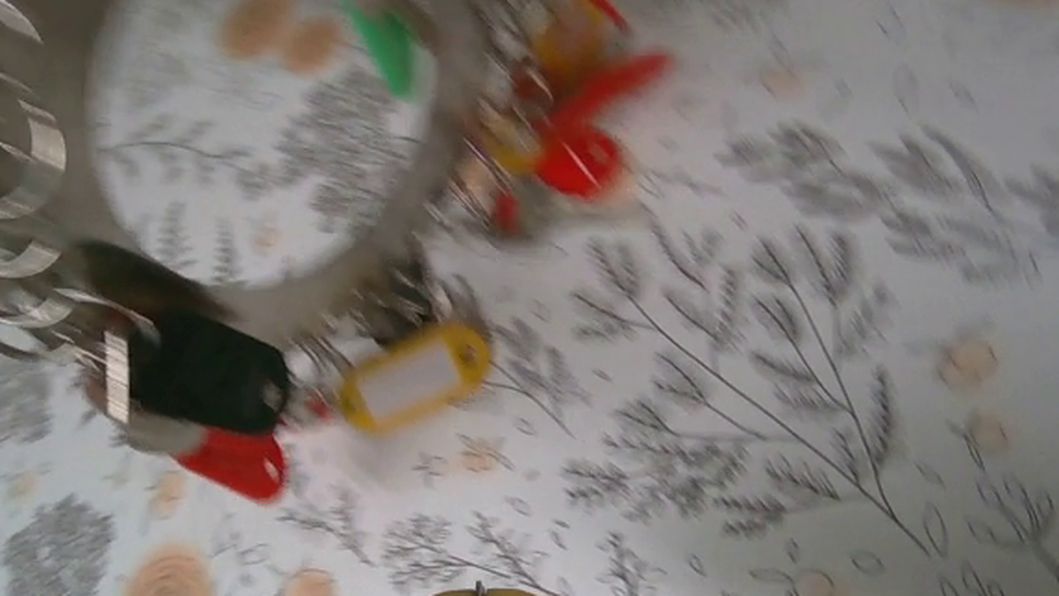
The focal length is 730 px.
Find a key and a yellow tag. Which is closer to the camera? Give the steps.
Key: at (200, 371), depth ~ 14.8 cm
Yellow tag: at (436, 369), depth ~ 21.6 cm
Comparison: 14.8 < 21.6
Answer: key
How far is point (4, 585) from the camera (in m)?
0.278
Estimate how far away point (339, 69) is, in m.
0.297
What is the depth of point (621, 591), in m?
0.192
